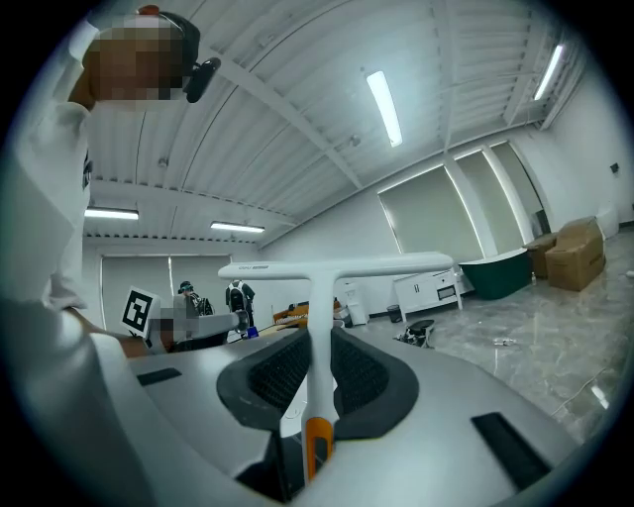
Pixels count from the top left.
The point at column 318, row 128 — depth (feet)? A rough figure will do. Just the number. 5
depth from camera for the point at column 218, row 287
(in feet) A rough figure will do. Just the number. 12
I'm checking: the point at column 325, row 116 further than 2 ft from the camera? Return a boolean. True
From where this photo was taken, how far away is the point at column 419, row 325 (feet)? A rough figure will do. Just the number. 6
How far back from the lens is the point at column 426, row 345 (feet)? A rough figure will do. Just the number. 4
